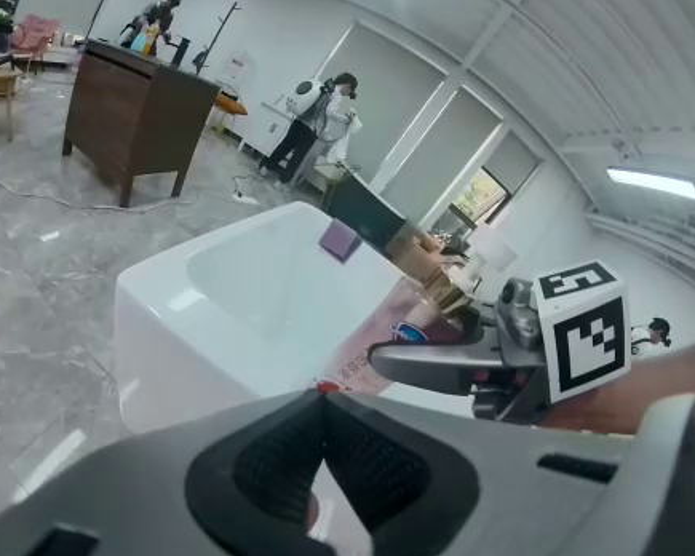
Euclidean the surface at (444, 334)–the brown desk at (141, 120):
4.6 feet
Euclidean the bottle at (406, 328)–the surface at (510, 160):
14.5 feet
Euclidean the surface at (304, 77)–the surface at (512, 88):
10.1 feet
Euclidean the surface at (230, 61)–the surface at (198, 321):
15.9 feet
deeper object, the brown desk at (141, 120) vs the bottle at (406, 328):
The brown desk
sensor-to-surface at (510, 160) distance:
10.7 feet
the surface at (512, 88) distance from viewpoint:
8.4 feet
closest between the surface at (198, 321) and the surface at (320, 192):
The surface at (198, 321)
